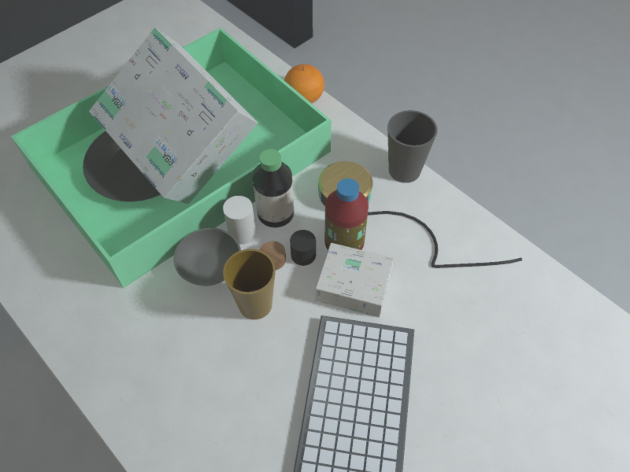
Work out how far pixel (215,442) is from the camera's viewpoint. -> 76.9 cm.
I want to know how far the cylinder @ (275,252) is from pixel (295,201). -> 11.4 cm.
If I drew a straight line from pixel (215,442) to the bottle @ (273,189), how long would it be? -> 34.6 cm.
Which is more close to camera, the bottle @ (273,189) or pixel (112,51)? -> The bottle @ (273,189).
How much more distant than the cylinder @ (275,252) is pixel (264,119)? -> 17.2 cm.
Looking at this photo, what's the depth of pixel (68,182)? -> 99.4 cm.
